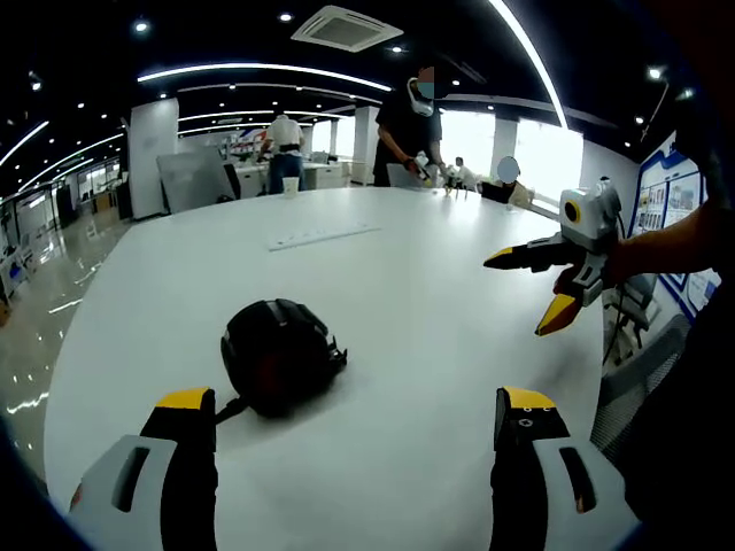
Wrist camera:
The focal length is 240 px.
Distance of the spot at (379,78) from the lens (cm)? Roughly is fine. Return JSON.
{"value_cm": 360}
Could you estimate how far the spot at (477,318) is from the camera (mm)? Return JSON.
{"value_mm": 317}
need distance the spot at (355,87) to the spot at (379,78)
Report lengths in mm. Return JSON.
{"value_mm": 803}
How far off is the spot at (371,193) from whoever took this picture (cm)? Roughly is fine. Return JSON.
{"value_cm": 114}
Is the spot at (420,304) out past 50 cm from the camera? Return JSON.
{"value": false}
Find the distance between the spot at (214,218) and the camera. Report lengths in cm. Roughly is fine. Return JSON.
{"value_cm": 67}
